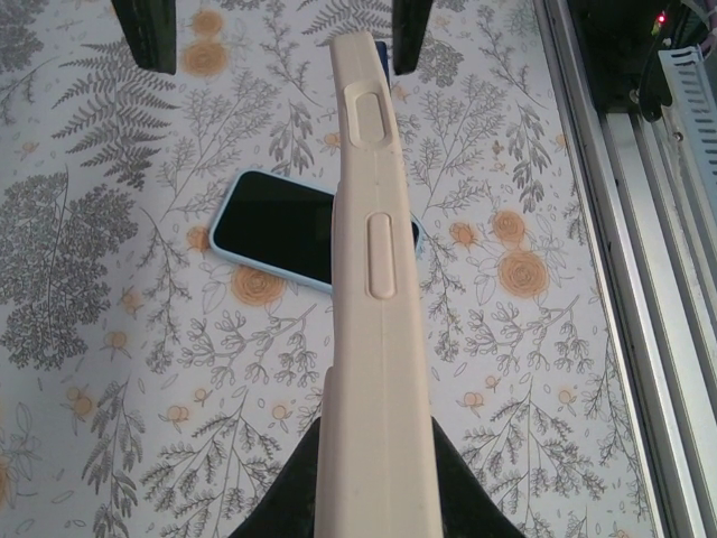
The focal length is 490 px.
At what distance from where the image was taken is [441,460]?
70 mm

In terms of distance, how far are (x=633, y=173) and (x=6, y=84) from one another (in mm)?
538

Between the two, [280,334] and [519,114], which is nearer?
[280,334]

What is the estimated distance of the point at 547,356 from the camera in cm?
35.6

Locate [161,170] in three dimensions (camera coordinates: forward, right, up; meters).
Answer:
(0.387, -0.157, 0.078)

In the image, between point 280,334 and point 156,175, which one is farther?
point 156,175

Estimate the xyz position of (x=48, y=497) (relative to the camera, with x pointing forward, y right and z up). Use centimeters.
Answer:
(30.4, -19.5, -14.3)

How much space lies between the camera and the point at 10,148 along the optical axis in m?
0.386

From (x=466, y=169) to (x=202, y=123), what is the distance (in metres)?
0.224

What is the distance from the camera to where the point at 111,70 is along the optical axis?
0.417 metres

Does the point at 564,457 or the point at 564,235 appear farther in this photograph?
the point at 564,235

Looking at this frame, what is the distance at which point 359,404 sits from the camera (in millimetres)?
62

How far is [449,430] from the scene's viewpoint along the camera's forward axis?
13.14 inches

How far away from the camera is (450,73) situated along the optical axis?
1.449 ft

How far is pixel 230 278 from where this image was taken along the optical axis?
361 millimetres

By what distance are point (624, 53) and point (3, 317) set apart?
0.558 meters

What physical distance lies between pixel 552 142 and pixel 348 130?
0.377 meters
